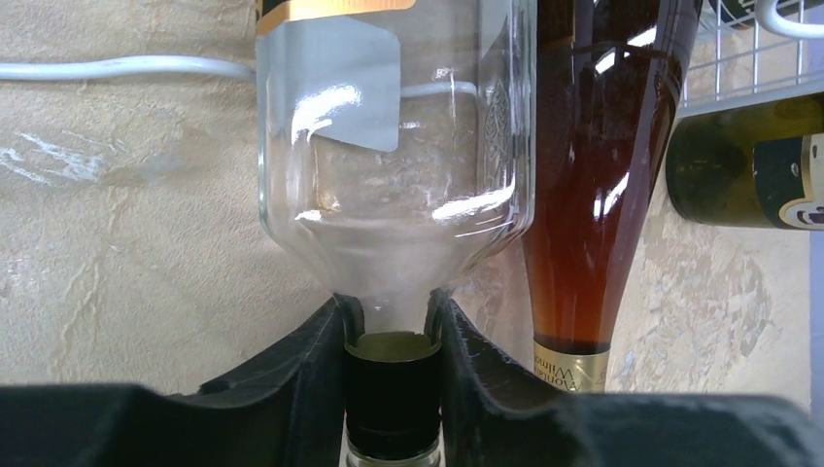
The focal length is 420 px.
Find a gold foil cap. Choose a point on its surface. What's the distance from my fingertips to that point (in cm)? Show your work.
Where the fingertips would meet: pixel (396, 305), depth ≈ 14.8 cm
Gold foil cap: pixel (573, 374), depth ≈ 16.5 cm
Forward = object depth - fingertip depth = 16.5 - 14.8 = 1.7 cm
Right of the fingertips ≈ 6.9 cm
Down from the fingertips ≈ 3.0 cm
Distance = √(forward² + right² + down²) = √(1.7² + 6.9² + 3.0²) = 7.7 cm
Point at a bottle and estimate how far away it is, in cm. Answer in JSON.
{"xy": [616, 43], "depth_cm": 13.6}
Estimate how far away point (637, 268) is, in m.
0.253
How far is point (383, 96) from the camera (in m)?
0.096
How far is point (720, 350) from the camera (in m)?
0.303
